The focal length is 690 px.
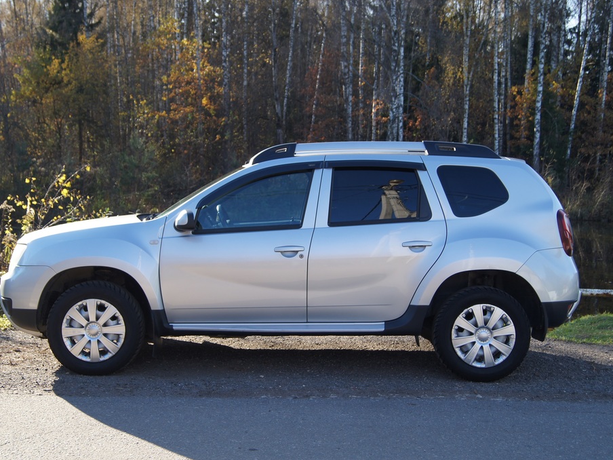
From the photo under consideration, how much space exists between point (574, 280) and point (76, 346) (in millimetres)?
4302

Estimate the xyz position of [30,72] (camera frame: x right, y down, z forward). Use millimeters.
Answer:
(-14365, -8161, 35630)

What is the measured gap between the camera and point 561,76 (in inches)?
1445

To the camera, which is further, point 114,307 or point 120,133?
point 120,133

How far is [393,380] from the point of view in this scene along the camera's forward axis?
5953 mm

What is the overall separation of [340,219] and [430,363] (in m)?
1.71

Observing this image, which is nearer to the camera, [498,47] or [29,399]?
[29,399]

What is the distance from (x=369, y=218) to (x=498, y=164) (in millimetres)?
1268

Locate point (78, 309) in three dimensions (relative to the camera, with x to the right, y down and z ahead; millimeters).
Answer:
(-1967, 681, 5916)

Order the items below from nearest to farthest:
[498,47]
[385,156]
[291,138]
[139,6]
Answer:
[385,156]
[498,47]
[291,138]
[139,6]

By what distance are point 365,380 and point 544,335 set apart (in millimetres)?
1631

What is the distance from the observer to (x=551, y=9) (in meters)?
33.9

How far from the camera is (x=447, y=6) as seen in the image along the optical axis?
3521cm

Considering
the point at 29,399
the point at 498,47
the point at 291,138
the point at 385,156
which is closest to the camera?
the point at 29,399

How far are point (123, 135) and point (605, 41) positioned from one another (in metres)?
26.1

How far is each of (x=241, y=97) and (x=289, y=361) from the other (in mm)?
32630

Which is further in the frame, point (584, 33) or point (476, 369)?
point (584, 33)

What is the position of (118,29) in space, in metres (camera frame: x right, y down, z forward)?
(-11.49, -12.24, 41.97)

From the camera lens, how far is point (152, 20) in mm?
42882

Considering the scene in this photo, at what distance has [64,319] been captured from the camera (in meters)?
5.89

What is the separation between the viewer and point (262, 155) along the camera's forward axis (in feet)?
20.9

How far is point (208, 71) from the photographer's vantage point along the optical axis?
3494 centimetres

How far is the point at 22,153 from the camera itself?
3139 centimetres
